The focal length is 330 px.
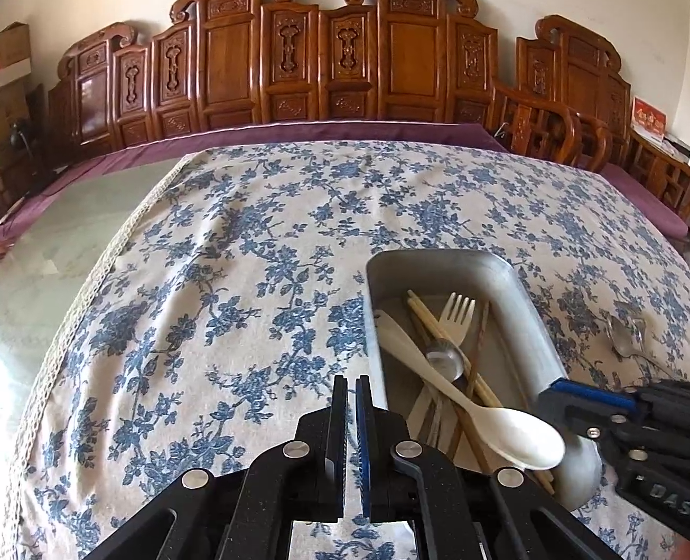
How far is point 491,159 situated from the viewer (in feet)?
1.871

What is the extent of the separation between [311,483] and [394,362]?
173 mm

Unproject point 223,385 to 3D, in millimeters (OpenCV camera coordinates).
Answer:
(-92, 78, 223)

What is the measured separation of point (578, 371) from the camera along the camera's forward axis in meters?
0.225

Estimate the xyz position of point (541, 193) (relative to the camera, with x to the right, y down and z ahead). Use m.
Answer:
(0.338, -0.156, 0.477)

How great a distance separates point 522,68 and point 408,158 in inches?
40.62

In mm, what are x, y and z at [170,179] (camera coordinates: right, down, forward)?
(-303, -181, 492)

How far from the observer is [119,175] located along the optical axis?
1.841 ft

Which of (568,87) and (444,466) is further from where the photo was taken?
(568,87)

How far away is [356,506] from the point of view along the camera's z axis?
160 mm

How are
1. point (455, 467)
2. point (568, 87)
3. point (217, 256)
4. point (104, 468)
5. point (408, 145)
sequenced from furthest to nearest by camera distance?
point (568, 87), point (408, 145), point (217, 256), point (104, 468), point (455, 467)

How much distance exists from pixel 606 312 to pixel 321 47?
1227 mm

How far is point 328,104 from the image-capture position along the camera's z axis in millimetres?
1113

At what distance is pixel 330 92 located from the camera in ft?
3.567

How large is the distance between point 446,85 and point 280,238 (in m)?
1.108

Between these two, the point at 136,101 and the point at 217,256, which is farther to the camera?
the point at 136,101

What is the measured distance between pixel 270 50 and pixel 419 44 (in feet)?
1.846

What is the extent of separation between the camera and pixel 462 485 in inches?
2.38

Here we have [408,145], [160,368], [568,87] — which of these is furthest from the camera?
[568,87]

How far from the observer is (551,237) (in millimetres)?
375

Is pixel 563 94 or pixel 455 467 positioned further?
pixel 563 94

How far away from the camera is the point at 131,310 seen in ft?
0.899

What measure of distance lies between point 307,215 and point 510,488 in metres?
0.367
